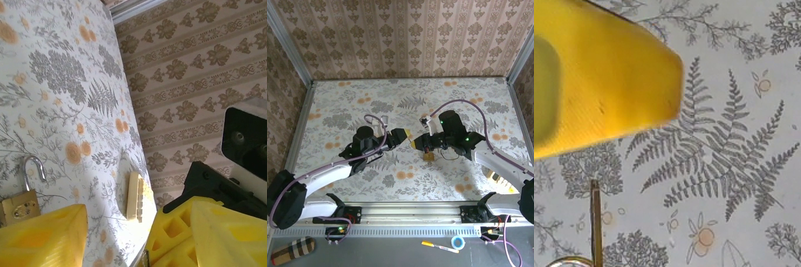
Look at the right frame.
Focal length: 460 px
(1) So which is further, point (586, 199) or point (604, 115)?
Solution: point (586, 199)
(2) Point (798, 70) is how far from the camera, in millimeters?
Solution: 284
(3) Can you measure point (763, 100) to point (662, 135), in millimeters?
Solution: 74
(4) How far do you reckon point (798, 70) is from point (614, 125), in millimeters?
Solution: 195
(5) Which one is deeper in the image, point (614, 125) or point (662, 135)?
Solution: point (662, 135)
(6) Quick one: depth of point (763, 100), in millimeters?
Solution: 292
